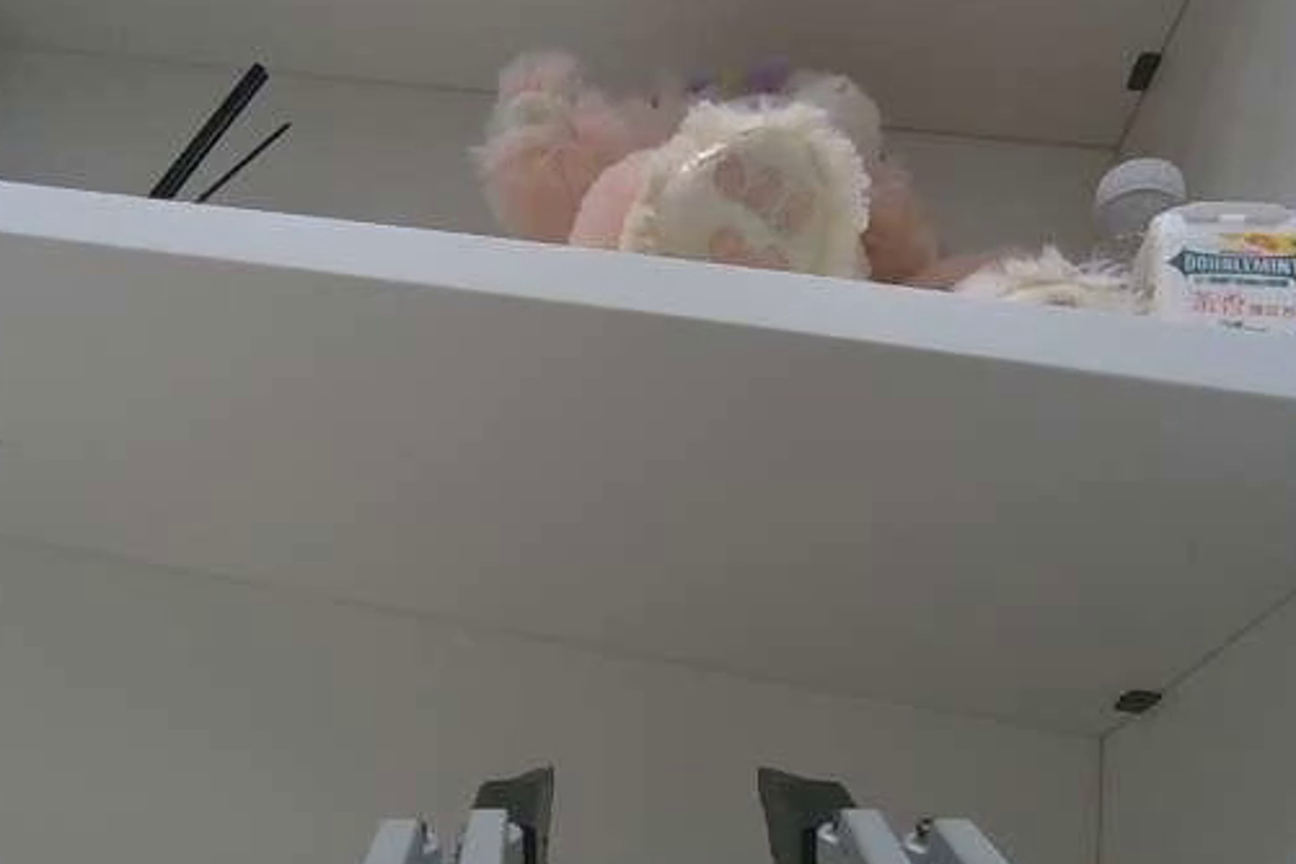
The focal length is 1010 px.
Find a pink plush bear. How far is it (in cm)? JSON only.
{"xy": [774, 177], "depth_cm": 25.1}
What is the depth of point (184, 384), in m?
0.312
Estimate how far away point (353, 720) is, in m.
0.437
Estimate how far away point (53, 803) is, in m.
0.433
